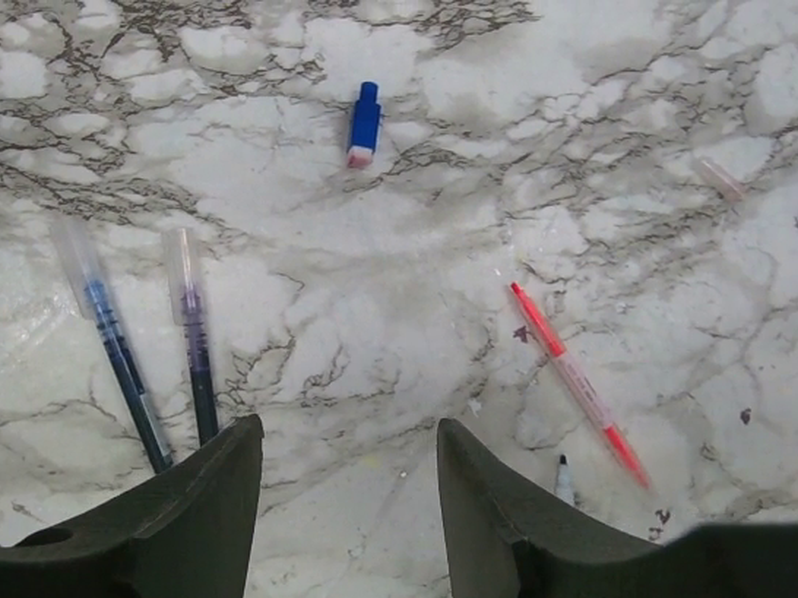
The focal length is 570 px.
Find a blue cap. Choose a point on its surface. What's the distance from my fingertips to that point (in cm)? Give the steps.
Where the fingertips would meet: at (349, 431), depth ≈ 14.9 cm
Blue cap: at (364, 123), depth ≈ 27.5 cm
Ahead = object depth − fingertip depth = 27.5 − 14.9 = 12.6 cm
Right of the fingertips ≈ 0.1 cm
Down from the fingertips ≈ -13.2 cm
Straight-line distance = √(ahead² + right² + down²) = √(12.6² + 0.1² + (-13.2)²) = 18.2 cm
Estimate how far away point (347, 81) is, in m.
0.28
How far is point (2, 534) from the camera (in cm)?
25.2
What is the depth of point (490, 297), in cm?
30.1
